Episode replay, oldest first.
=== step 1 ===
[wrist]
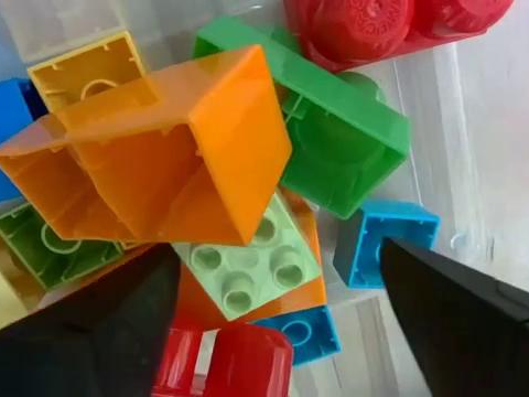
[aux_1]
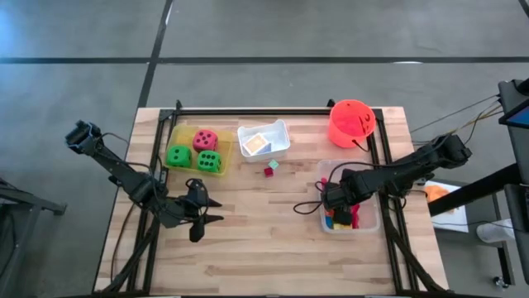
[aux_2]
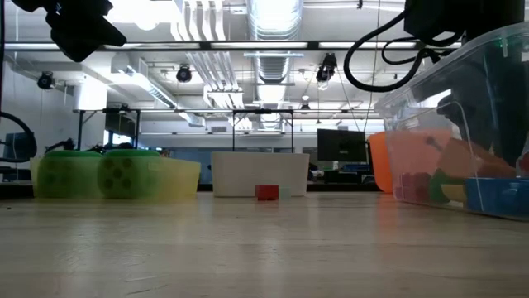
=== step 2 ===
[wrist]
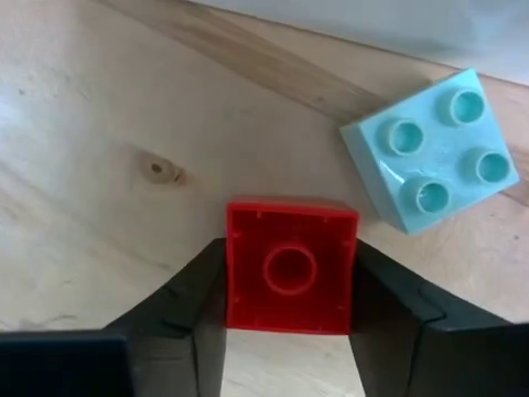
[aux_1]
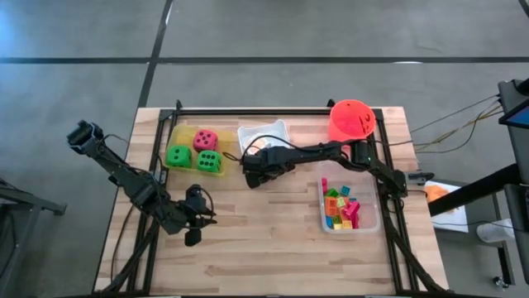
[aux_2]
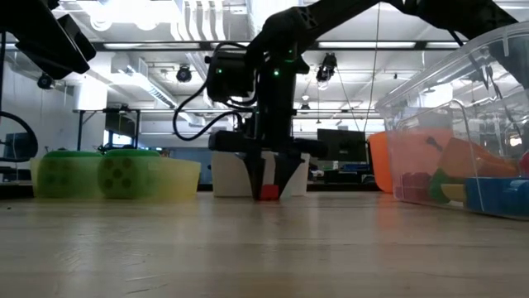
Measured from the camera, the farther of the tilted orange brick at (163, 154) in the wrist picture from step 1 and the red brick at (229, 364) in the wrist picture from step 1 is the red brick.
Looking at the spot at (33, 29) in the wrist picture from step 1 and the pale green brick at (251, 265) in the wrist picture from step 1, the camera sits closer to the pale green brick at (251, 265) in the wrist picture from step 1.
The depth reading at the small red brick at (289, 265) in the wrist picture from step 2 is nine centimetres.
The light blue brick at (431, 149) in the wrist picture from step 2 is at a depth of eight centimetres.
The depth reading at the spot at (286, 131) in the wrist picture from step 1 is ten centimetres.
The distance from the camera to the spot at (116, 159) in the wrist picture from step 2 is ten centimetres.
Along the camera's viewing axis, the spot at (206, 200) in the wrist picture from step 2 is ten centimetres out.
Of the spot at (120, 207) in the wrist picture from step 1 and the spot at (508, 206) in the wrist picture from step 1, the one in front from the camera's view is the spot at (120, 207) in the wrist picture from step 1.
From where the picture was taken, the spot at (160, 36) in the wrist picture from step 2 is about ten centimetres away.
